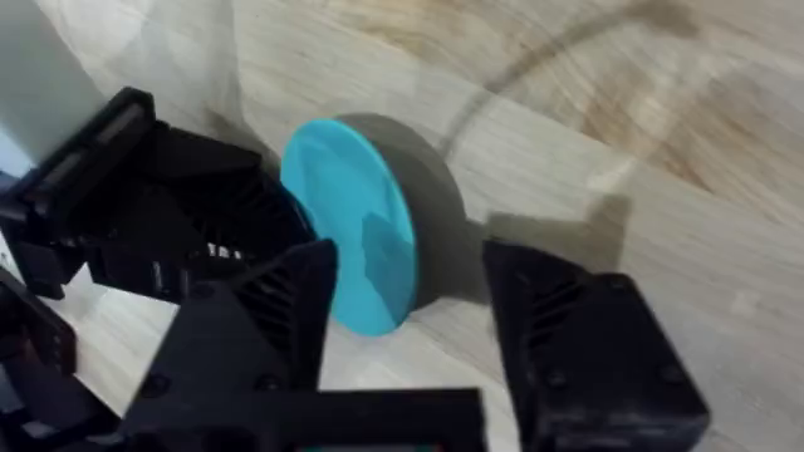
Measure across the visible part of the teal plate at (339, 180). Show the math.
True size ≈ 10.9 cm
Edge pixels: (315, 121), (396, 325)
Apparent size = √((396 − 315)² + (325 − 121)²) = 219 px
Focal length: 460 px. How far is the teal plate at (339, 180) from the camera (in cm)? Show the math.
Distance = focal length × true size / apparent size = 460 × 10.9 / 219 = 22.9 cm
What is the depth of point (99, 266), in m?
0.214
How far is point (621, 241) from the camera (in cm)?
19.8
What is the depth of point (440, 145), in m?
0.223
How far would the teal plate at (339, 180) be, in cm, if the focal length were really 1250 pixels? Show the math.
Distance = focal length × true size / apparent size = 1250 × 10.9 / 219 = 62.2 cm
